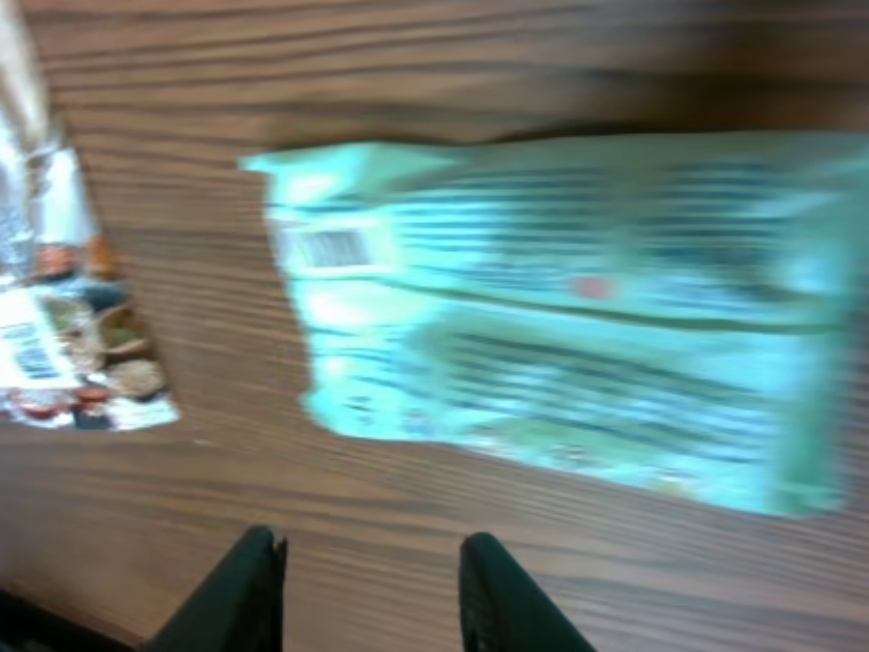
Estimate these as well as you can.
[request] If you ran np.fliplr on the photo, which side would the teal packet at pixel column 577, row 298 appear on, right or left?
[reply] Left.
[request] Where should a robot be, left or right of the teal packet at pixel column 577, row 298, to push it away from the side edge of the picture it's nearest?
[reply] Right.
